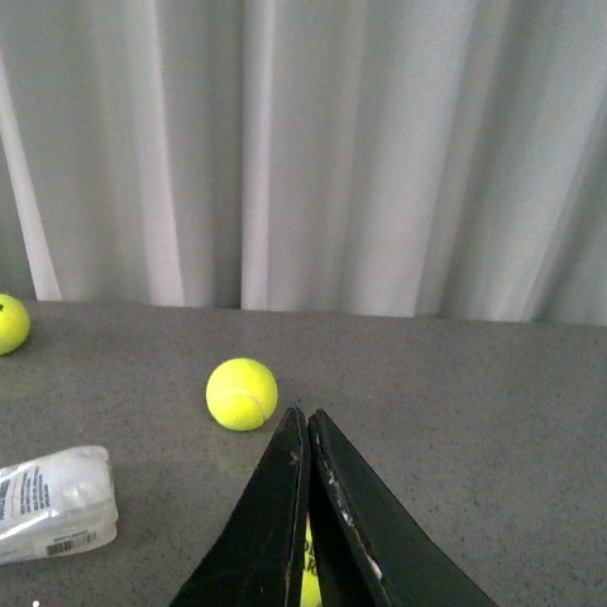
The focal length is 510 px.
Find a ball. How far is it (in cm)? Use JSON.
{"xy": [243, 388], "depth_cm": 45.0}
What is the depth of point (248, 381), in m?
0.46
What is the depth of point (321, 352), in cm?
59.8
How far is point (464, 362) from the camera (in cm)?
58.8
